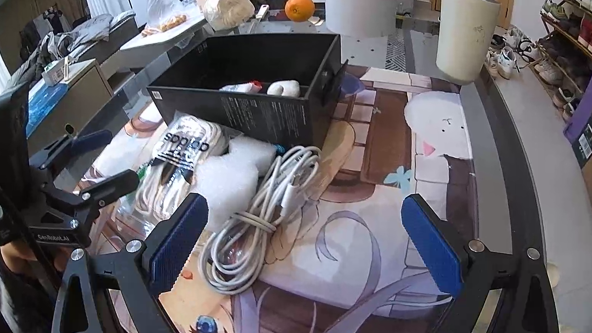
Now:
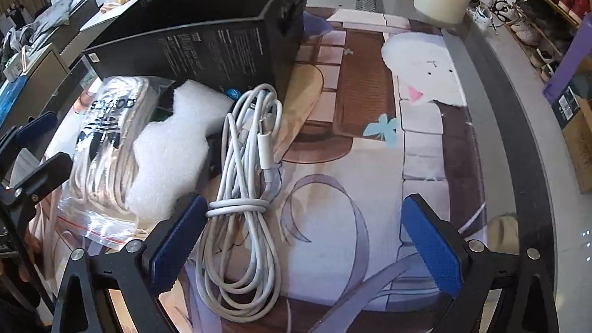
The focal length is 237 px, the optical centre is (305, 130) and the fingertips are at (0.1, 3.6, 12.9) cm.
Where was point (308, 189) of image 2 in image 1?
[338, 222]
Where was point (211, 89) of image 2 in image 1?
[262, 143]
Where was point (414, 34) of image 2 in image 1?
[433, 93]
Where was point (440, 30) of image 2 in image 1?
[458, 88]
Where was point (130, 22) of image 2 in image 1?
[187, 66]
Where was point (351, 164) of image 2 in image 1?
[372, 205]
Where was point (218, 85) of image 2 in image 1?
[266, 140]
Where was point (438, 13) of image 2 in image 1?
[456, 72]
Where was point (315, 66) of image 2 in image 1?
[349, 123]
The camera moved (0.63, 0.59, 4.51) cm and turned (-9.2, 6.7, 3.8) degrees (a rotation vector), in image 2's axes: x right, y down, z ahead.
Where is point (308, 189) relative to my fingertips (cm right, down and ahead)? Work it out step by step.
In image 1: (338, 222)
Lens distortion: too large to triangulate
Estimated depth ~ 13.2 cm
Right of the camera = (x - centre x) * depth / focal length = (308 - 305) * 13.2 / 237 = 0.2 cm
Down from the camera = (y - centre y) * depth / focal length = (189 - 130) * 13.2 / 237 = 3.3 cm
Offset = (right, down, depth) - fingertips = (0.2, 3.3, 13.2) - (0.1, 3.6, 12.9) = (0.1, -0.3, 0.3) cm
Would closing now pinch that exact spot? yes
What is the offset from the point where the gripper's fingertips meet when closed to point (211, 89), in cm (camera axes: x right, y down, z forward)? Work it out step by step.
In image 1: (262, 143)
Lens distortion: too large to triangulate
Estimated depth ~ 14.4 cm
Right of the camera ~ -6.1 cm
Down from the camera ~ -2.7 cm
Offset = (right, down, depth) - fingertips = (-6.1, -2.7, 14.4) - (0.1, 3.6, 12.9) = (-6.2, -6.3, 1.5) cm
Would closing now pinch that exact spot? no
